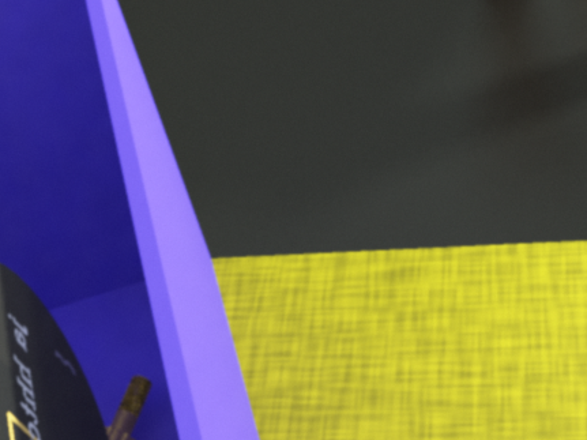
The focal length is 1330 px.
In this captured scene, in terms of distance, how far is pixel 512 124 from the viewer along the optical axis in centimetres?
53.7

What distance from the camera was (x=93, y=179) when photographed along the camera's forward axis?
1.548ft

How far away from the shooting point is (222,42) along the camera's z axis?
0.61 metres

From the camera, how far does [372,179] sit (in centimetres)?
53.2

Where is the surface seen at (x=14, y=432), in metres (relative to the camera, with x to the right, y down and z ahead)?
(-0.059, 0.045, 0.276)

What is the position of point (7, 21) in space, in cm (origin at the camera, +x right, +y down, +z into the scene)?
(-9.1, -6.3, 41.8)

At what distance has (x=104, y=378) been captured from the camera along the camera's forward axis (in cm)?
48.4

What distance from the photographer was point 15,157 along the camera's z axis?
0.46 m

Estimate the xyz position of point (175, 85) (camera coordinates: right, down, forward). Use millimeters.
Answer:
(-53, -61, 597)

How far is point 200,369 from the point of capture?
0.30 m

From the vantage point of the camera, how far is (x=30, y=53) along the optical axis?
1.408 ft

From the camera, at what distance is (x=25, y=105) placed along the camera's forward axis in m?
0.44
